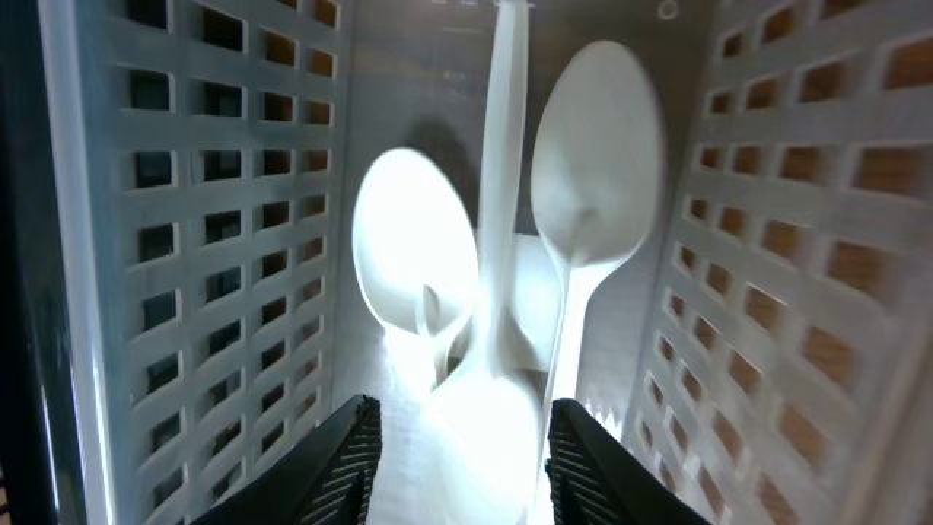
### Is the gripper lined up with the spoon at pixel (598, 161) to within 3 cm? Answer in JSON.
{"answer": false}

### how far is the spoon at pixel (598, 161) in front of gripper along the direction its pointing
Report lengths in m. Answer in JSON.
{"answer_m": 0.061}

